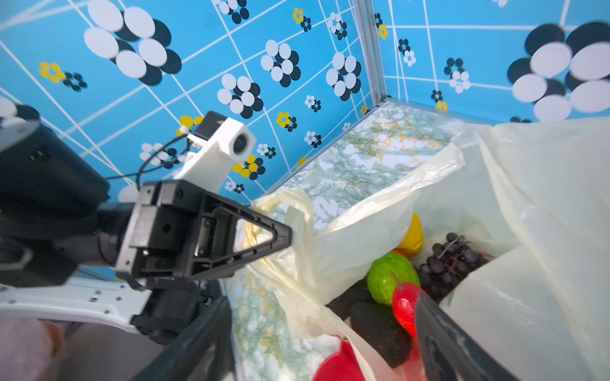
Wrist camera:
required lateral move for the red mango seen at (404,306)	Right
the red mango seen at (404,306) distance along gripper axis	0.096 metres
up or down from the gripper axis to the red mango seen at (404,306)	Down
